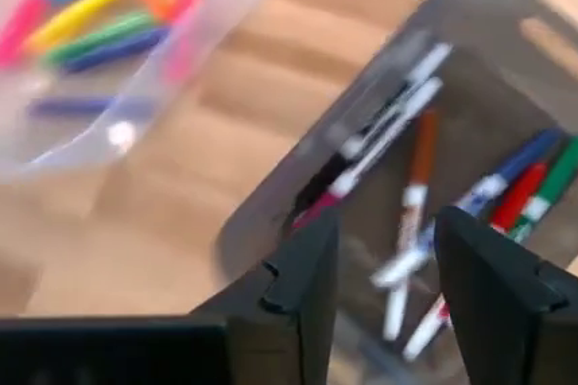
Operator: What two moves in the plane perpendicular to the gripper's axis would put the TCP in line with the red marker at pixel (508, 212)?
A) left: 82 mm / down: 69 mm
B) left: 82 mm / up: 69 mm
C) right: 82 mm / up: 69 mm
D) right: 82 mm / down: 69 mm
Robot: D) right: 82 mm / down: 69 mm
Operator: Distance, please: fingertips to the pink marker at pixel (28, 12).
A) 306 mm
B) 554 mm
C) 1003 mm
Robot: A) 306 mm
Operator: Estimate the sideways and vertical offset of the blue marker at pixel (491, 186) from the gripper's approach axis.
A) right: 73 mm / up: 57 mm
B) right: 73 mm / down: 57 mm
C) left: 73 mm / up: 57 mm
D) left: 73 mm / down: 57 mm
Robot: B) right: 73 mm / down: 57 mm
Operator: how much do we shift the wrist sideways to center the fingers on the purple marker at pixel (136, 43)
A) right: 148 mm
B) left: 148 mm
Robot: B) left: 148 mm
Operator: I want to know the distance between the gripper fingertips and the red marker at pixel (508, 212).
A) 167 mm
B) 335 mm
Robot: A) 167 mm
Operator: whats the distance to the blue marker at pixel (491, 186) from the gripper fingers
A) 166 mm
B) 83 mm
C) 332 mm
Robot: A) 166 mm
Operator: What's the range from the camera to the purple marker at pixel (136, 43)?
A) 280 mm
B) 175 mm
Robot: A) 280 mm
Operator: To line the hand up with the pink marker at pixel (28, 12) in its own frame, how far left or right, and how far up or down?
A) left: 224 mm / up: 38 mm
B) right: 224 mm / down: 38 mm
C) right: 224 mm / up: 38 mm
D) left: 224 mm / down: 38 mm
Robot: A) left: 224 mm / up: 38 mm
